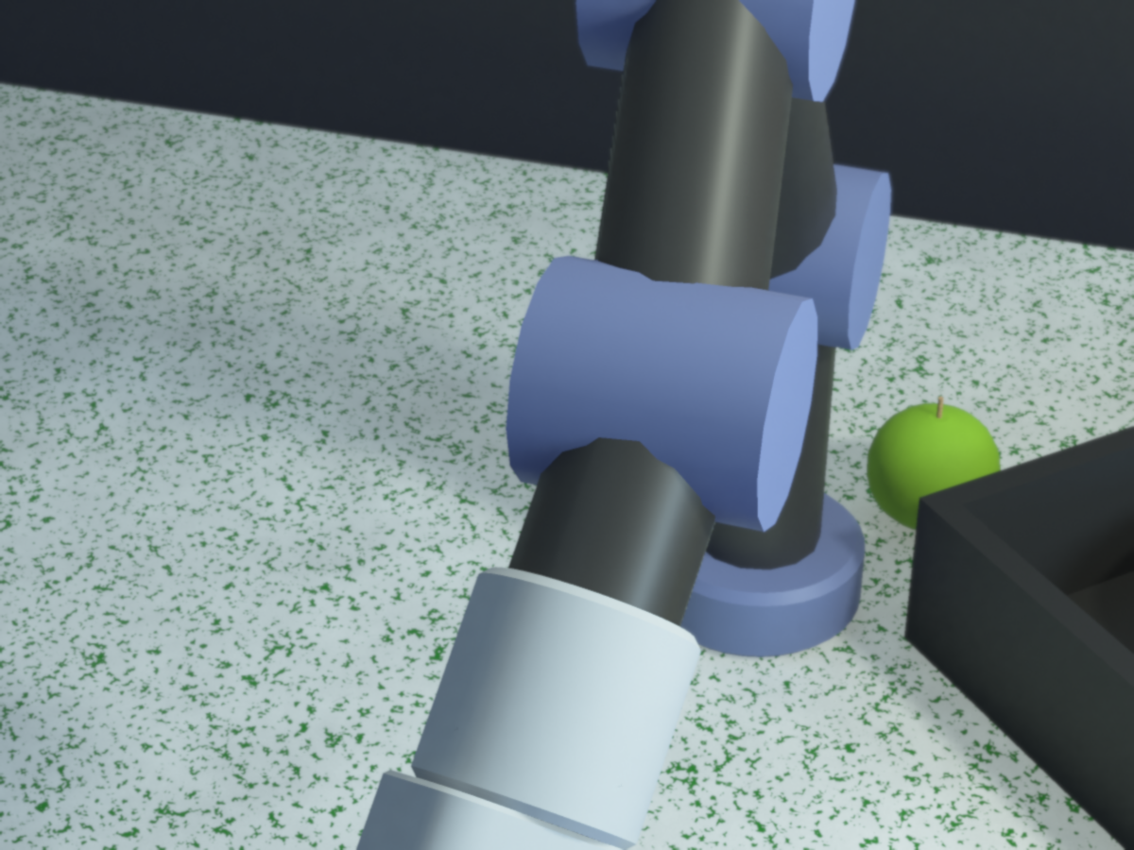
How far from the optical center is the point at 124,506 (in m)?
1.17

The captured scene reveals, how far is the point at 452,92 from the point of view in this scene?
5.271ft

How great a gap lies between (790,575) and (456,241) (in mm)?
379

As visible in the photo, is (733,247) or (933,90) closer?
(733,247)

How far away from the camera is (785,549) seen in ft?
3.53

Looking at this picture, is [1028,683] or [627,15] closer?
[627,15]

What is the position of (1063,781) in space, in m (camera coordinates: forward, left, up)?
(1.012, -0.199, -0.143)

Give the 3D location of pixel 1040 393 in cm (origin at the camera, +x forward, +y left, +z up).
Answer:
(125.9, -23.7, 1.6)

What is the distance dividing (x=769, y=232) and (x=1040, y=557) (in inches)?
13.73

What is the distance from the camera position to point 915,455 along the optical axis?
1129 mm

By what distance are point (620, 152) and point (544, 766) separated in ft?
0.66

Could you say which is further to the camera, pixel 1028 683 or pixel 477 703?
pixel 1028 683

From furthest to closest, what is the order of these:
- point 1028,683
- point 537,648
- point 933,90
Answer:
point 933,90, point 1028,683, point 537,648

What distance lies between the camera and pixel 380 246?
1.37 meters

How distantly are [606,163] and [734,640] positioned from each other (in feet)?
1.93

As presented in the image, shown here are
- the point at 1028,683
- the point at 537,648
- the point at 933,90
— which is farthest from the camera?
the point at 933,90

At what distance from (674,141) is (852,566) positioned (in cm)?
34.5

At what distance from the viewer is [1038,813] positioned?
1006 mm

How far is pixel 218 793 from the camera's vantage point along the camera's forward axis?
39.80 inches

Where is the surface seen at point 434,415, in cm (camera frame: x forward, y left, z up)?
(123.8, 6.5, 0.5)

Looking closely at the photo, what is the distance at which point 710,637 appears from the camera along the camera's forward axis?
108.1 centimetres

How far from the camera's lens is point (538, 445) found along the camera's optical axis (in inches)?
30.04

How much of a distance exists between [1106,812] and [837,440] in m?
0.29
